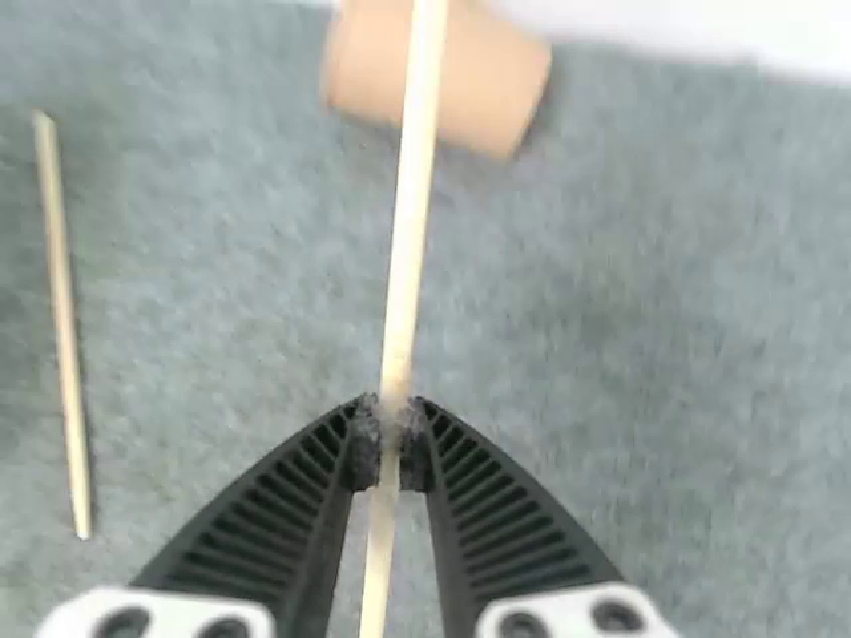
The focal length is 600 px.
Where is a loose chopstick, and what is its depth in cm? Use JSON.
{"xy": [61, 320], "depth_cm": 26.2}
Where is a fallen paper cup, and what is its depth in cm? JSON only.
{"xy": [486, 83], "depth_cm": 25.8}
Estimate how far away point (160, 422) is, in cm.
25.6
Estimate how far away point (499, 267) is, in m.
0.271
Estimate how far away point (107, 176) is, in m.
0.277
